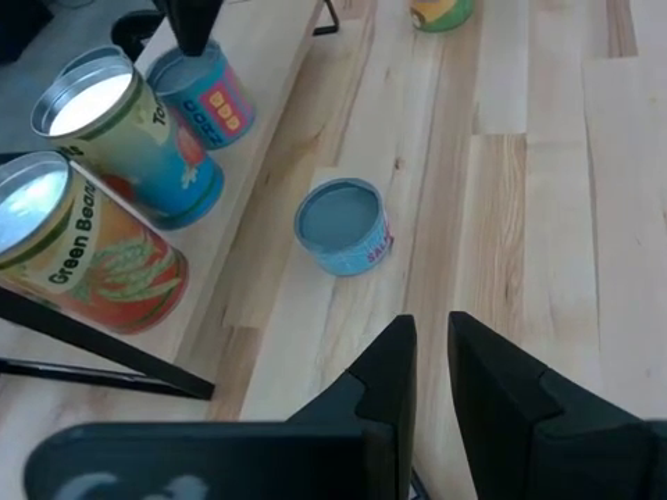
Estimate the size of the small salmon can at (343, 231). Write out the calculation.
Real span ≈ 7.3 cm
Edges: (327, 182), (357, 273)
Span in the image = √((357 − 327)² + (273 − 182)²) = 96 px
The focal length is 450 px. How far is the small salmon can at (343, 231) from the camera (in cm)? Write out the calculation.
Distance = focal length × real span ÷ span in the image = 450 × 7.3 ÷ 96 = 34.2 cm
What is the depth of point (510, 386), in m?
0.068
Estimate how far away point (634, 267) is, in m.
0.285
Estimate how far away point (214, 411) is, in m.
0.302
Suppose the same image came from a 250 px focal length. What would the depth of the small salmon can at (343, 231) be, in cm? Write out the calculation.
Distance = focal length × real span ÷ span in the image = 250 × 7.3 ÷ 96 = 19.0 cm
